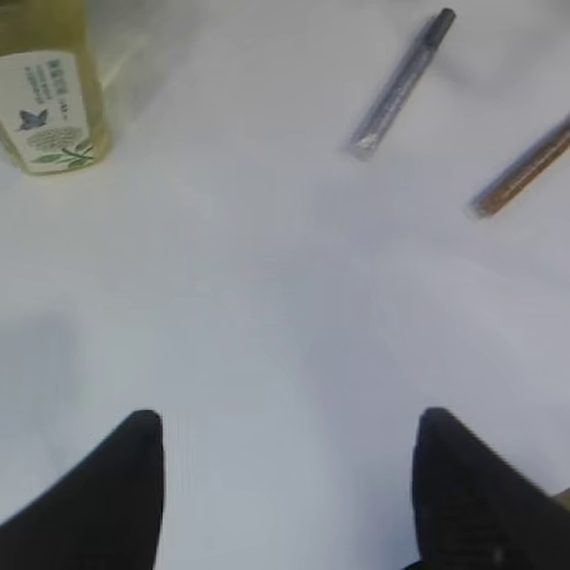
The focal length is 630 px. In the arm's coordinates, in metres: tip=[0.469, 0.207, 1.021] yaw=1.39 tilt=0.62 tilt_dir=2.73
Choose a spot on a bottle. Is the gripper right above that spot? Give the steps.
Bottle: at (35, 91)
Spot straight below the gripper: (211, 439)
Error right in the picture: about -0.094 m
Error up in the picture: about 0.158 m
Picture right, in the arm's axes = (cos(yaw), sin(yaw)) = (cos(1.39), sin(1.39)) = (0.180, 0.984)
Picture up, in the arm's axes = (-sin(yaw), cos(yaw)) = (-0.984, 0.180)
Move = error right * picture right + error up * picture up = -0.094 * (0.180, 0.984) + 0.158 * (-0.984, 0.180) = (-0.172, -0.064) m
Goal = tip + move = (0.469, 0.207) + (-0.172, -0.064) = (0.297, 0.143) m
Length of the move = sqrt((-0.172)^2 + (-0.064)^2) = 0.184 m
Lined up (within 0.02 m)? 0.184 >= 0.02, so no
